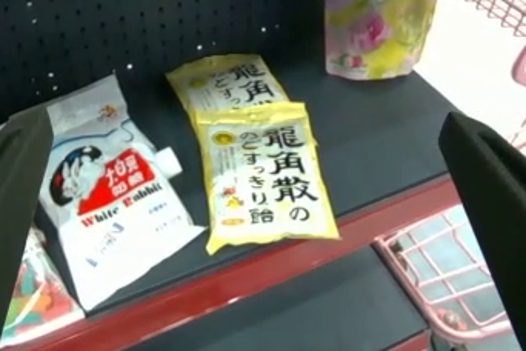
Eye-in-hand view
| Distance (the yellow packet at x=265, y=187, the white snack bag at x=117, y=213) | 153 mm |
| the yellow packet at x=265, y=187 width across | 122 mm |
